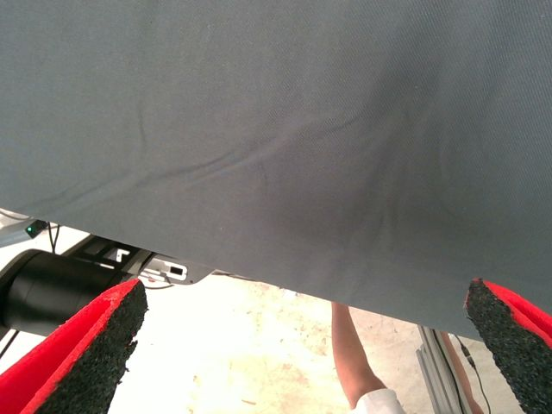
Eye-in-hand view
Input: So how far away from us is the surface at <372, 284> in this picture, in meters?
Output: I'd say 0.244 m.
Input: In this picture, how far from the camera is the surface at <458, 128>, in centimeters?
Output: Maybe 18.2 cm.
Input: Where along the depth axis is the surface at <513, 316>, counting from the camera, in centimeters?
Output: Estimated at 7.7 cm.
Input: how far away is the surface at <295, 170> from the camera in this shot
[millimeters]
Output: 200 mm.
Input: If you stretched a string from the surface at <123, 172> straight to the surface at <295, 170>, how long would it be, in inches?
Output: Around 4.2 in.
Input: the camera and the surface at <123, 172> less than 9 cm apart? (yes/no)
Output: No
